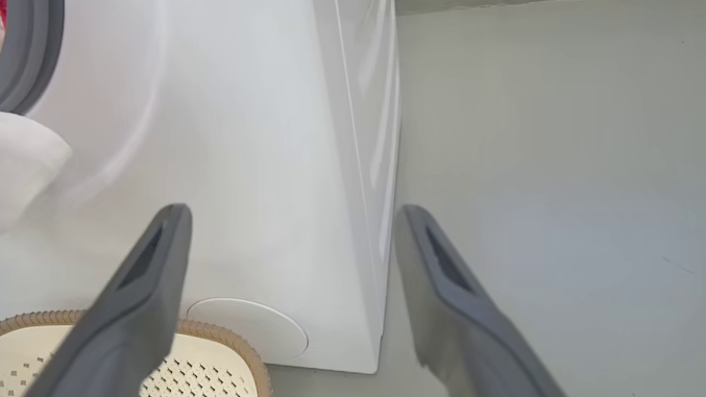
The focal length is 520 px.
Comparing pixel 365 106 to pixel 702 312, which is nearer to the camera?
pixel 365 106

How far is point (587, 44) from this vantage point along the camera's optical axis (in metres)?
0.82

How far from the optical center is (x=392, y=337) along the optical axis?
50.5cm

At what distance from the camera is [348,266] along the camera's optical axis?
0.34 m

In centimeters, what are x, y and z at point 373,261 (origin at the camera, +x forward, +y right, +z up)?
(38.8, 1.4, -4.5)

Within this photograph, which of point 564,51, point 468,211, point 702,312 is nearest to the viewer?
point 702,312

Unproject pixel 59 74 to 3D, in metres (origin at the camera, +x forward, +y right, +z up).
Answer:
(0.274, -0.173, 0.072)

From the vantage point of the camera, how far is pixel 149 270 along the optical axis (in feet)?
0.26

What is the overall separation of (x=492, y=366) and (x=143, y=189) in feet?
0.93

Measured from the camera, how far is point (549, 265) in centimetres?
54.6

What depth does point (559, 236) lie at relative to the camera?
57.1 centimetres

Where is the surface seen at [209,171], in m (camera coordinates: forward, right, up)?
(0.292, -0.084, 0.015)

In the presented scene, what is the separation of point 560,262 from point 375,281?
23.9 cm

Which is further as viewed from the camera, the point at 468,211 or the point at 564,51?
the point at 564,51

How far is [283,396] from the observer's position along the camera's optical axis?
470 mm

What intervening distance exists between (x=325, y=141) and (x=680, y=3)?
34.24 inches

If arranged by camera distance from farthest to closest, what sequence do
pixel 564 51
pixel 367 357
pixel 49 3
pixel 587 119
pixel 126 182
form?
pixel 564 51
pixel 587 119
pixel 367 357
pixel 126 182
pixel 49 3

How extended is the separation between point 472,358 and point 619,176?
0.62 m

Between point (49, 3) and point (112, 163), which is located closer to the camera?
point (49, 3)

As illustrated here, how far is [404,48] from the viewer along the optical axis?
2.867 ft

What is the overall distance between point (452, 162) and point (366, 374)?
0.958 ft

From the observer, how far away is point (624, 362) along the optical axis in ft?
1.55

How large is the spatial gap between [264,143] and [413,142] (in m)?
0.44
